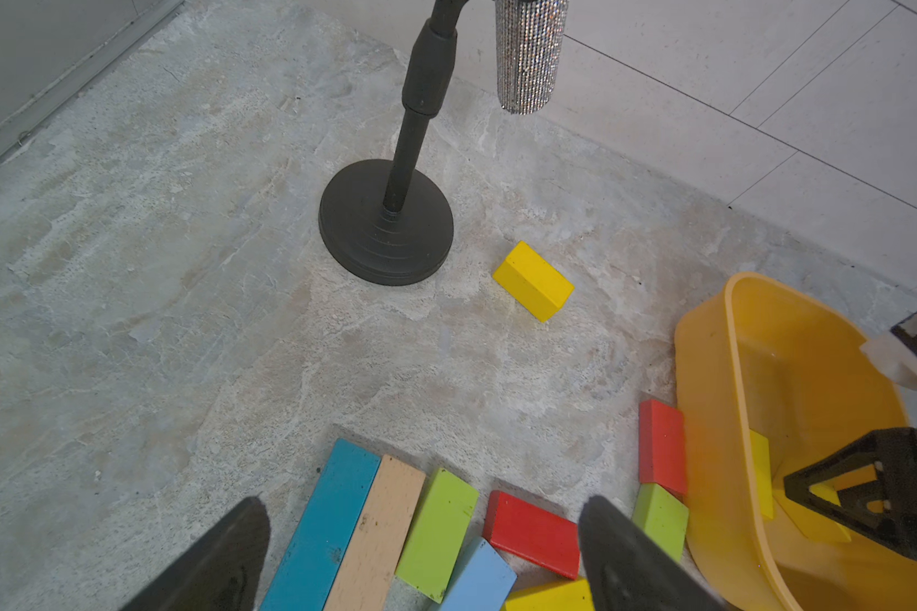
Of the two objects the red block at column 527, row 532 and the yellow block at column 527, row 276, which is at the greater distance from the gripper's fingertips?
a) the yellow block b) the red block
a) the yellow block
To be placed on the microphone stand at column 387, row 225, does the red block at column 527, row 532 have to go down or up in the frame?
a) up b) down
a) up
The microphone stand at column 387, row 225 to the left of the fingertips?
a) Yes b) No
a) Yes
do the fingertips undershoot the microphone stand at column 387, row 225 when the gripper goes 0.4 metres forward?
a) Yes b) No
b) No
